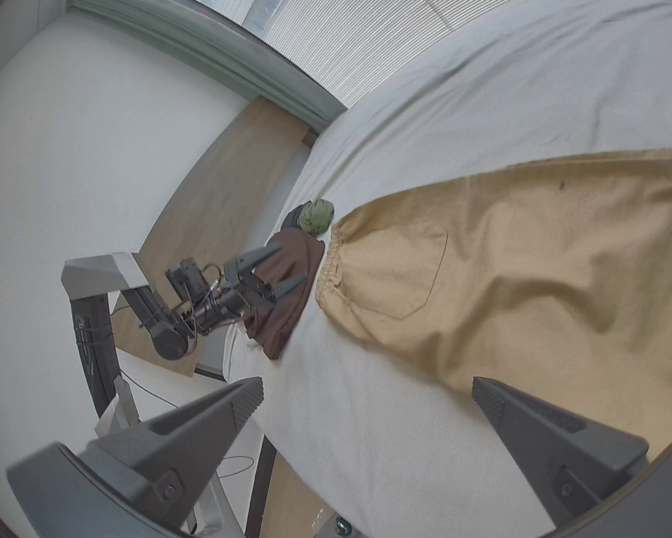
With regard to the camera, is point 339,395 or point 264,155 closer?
point 339,395

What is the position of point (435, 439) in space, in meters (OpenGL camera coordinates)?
(0.085, -0.155, -0.161)

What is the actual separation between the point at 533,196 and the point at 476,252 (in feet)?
0.264

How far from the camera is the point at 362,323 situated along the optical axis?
10.19 inches

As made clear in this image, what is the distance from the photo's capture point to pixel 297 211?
0.668 metres

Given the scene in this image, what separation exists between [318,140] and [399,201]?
4.012 ft

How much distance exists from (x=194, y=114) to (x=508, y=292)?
1.540m

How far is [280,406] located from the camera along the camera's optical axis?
1.270 ft

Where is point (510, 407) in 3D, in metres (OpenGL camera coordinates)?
(0.060, -0.050, -0.057)

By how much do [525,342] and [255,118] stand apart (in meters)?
1.507

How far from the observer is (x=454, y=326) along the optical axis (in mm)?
156

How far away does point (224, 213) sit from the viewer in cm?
99.8

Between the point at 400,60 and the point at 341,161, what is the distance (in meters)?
0.782

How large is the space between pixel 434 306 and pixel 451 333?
0.131 ft

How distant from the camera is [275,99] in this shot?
1159mm

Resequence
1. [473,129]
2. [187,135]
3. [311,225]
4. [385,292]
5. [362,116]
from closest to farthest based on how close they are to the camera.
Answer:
[385,292]
[473,129]
[311,225]
[362,116]
[187,135]

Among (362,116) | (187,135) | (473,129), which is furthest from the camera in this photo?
(187,135)

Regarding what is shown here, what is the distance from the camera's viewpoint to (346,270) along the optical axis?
0.306 metres

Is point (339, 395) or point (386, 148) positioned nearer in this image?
point (339, 395)

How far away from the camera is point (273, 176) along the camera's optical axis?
3.800 ft

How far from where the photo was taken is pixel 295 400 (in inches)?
14.05

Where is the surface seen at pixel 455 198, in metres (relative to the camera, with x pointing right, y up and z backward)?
(0.132, 0.080, -0.224)

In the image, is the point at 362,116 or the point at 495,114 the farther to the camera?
the point at 362,116
